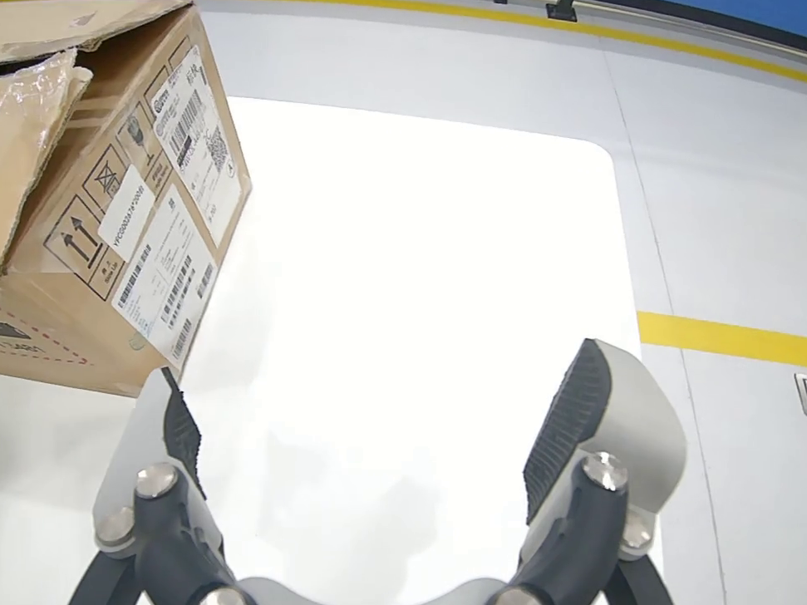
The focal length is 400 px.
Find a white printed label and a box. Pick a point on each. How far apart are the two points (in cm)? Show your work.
White printed label: pixel (189, 128), depth ≈ 28.0 cm
Box: pixel (59, 180), depth ≈ 18.2 cm
Offset in the image plane ≈ 7.2 cm
Depth offset = 28.0 − 18.2 = 9.8 cm
Distance = √(offset in the image plane² + depth offset²) = √(7.2² + 9.8²) = 12.2 cm
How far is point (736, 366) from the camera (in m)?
1.004
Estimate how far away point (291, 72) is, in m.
1.558
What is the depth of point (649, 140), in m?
1.462
